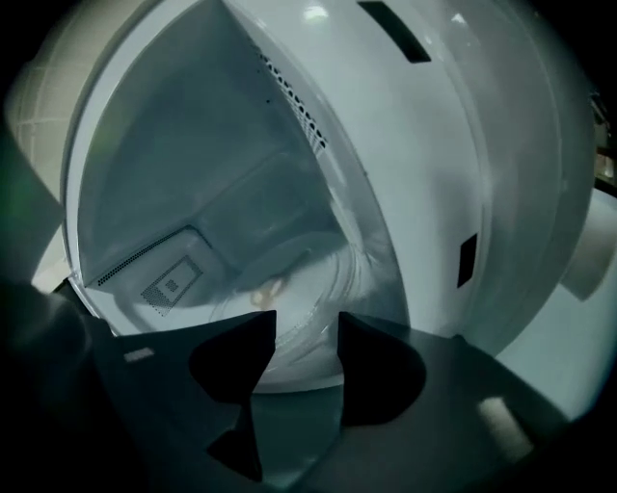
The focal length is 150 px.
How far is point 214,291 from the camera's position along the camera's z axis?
0.30 metres

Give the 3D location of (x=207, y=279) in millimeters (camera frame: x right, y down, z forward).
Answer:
(-228, 83, 297)

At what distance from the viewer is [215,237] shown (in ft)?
1.08

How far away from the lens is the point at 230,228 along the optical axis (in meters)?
0.32

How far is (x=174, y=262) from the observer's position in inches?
9.31

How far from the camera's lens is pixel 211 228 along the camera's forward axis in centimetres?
31.8

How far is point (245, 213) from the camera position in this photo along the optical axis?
30.8 centimetres

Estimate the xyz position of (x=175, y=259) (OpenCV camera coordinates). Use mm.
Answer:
(-269, 32, 243)

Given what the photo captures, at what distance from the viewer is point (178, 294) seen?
0.22 meters

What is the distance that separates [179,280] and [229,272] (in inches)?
4.98

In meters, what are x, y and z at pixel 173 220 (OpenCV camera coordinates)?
(-0.263, -0.048, 0.228)

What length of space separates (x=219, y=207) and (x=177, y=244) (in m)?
0.12

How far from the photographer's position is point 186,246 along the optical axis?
0.28 m

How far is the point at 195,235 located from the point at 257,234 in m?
0.15

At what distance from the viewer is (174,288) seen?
21.8 centimetres
